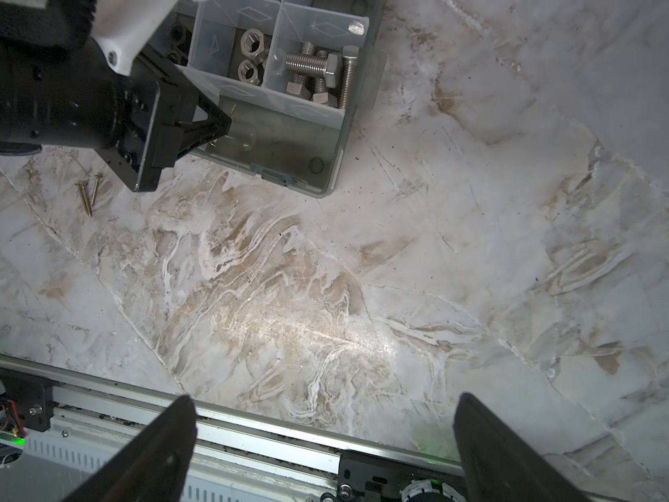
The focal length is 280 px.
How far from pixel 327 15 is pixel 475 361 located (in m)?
0.32

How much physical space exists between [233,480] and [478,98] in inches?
18.70

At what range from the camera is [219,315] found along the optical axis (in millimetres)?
326

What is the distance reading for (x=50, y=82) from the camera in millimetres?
129

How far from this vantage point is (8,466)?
1.349 feet

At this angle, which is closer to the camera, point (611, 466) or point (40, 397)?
point (611, 466)

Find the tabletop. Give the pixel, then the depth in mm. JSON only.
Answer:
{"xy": [322, 339], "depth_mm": 306}

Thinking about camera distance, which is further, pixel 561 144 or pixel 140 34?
pixel 561 144

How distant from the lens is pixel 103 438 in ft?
1.22

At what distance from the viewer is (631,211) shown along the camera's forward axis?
24.6 cm

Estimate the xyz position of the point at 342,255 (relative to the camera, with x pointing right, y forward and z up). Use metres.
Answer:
(0.007, 0.293, -0.005)

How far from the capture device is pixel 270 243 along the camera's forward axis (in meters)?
0.31

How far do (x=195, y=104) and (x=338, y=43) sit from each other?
0.15 m

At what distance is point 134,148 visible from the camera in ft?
0.53

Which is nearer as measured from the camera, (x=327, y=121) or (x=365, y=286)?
(x=327, y=121)

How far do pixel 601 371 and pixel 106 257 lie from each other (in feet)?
1.78

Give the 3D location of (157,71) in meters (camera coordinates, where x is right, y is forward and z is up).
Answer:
(-0.099, 0.153, 0.093)

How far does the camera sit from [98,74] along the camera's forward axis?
0.14 metres
